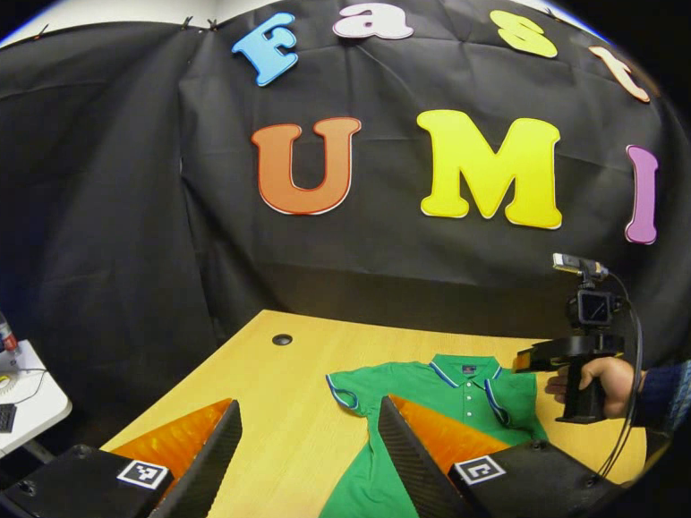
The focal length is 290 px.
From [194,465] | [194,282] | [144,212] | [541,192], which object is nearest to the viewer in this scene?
[194,465]

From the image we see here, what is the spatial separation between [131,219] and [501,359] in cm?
103.9

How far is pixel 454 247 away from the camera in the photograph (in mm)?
627

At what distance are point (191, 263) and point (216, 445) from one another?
834 mm

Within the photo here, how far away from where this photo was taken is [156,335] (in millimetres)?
722

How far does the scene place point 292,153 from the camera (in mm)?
694

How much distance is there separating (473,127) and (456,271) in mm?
388

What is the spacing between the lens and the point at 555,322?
1.918 feet

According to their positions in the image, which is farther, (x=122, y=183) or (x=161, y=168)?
(x=161, y=168)

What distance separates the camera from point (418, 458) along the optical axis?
0.264ft

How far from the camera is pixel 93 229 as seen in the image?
0.536 meters

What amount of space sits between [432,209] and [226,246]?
1.942ft

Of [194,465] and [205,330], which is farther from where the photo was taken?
[205,330]

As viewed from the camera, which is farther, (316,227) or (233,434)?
(316,227)

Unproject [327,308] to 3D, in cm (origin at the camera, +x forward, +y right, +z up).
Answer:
(77.3, -4.9, -15.3)

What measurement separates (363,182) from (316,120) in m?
0.231

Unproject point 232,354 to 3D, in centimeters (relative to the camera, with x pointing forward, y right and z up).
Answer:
(59.2, -26.1, -25.0)

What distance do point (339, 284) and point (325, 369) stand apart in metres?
0.261

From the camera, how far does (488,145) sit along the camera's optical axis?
0.550m

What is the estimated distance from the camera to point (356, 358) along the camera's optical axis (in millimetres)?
598

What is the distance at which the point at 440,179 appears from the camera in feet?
1.981

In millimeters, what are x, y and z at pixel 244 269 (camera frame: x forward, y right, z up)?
(818, -300, -33)

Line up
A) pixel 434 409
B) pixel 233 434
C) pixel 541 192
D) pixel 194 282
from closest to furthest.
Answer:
pixel 233 434
pixel 434 409
pixel 541 192
pixel 194 282
